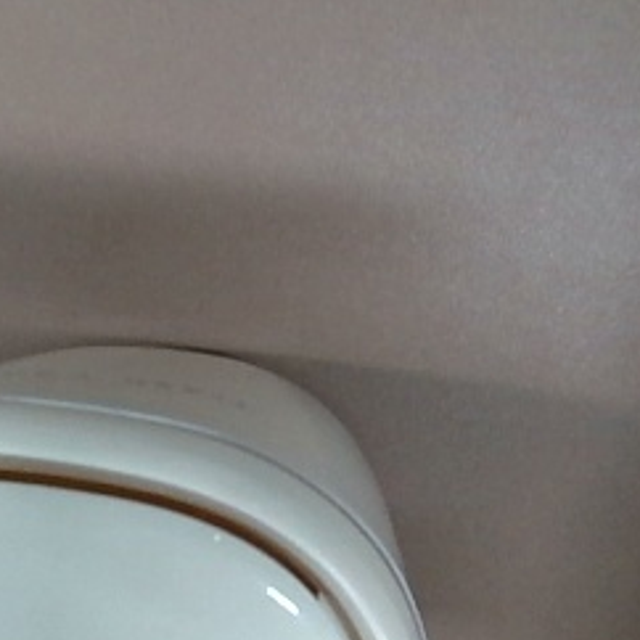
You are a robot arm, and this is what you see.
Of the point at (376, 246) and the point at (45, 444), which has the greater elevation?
point at (45, 444)

